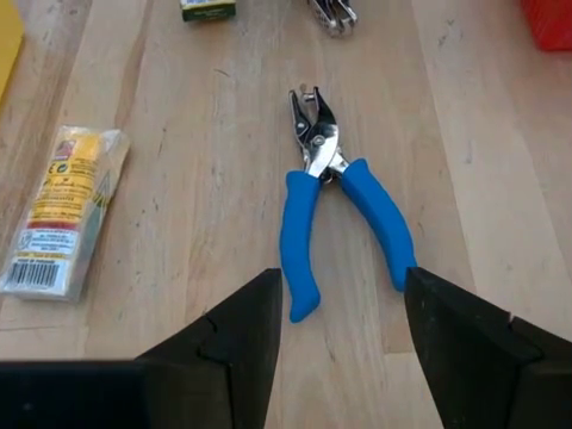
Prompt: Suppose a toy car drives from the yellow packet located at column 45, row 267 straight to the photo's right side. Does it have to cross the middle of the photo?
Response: yes

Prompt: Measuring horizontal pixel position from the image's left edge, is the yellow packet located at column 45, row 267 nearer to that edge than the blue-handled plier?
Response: yes

